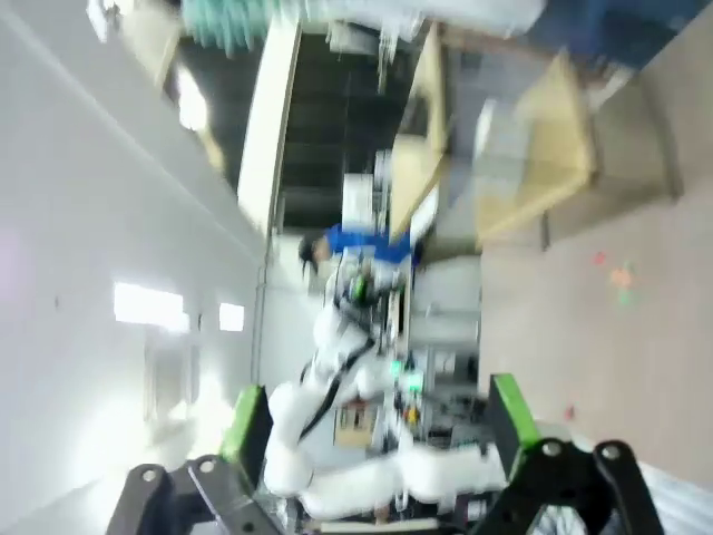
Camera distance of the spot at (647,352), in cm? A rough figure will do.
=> 45
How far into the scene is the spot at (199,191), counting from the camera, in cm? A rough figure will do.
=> 350
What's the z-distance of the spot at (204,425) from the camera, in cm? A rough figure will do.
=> 370
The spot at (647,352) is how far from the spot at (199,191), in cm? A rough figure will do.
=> 369
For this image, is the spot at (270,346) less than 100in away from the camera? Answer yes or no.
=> No
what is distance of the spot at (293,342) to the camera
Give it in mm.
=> 6172
